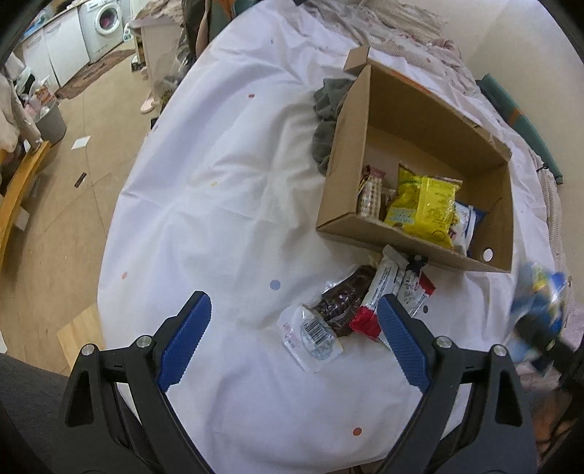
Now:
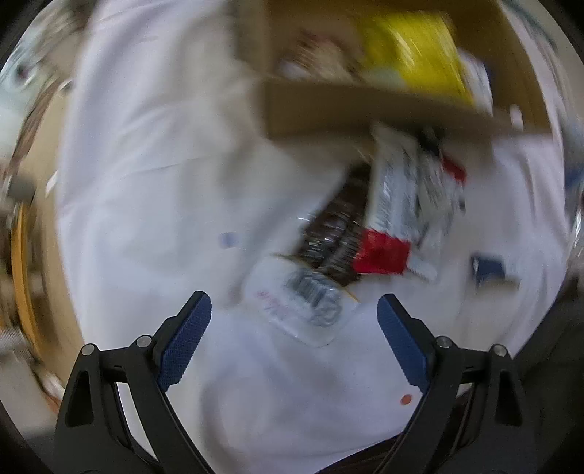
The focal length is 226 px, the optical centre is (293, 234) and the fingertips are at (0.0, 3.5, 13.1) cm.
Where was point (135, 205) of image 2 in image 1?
[211, 231]
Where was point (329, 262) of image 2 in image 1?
[334, 320]
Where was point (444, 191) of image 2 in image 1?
[415, 296]
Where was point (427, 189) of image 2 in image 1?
[405, 292]
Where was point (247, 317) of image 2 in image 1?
[267, 338]
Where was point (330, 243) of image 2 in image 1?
[337, 308]
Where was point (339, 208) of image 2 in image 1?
[349, 290]
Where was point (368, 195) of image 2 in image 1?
[369, 287]
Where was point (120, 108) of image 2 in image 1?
[215, 144]
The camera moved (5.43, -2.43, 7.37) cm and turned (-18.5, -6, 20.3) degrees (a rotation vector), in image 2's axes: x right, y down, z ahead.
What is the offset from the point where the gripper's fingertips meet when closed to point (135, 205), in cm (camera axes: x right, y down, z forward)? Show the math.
In image 1: (211, 231)
Lens distortion: too large to triangulate
Depth by eye ≈ 14.2 cm
Right of the camera ≈ -12.2 cm
Down from the camera ≈ -2.2 cm
From the fingertips = (right, down, depth) − fingertips = (-12.2, -2.2, 14.2) − (0.0, 3.5, 13.1) = (-12.2, -5.7, 1.1) cm
Between the fingers? no
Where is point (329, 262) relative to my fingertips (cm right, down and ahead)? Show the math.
In image 1: (334, 320)
Lens distortion: too large to triangulate
Depth by eye ≈ 13.9 cm
Right of the camera = (x − centre x) × depth ÷ focal length = (329 − 293) × 13.9 ÷ 226 = 2.2 cm
Down from the camera = (y − centre y) × depth ÷ focal length = (262 − 234) × 13.9 ÷ 226 = 1.7 cm
From the fingertips = (right, down, depth) − fingertips = (2.2, 1.7, 13.9) − (0.0, 3.5, 13.1) = (2.2, -1.8, 0.8) cm
Between the fingers? maybe
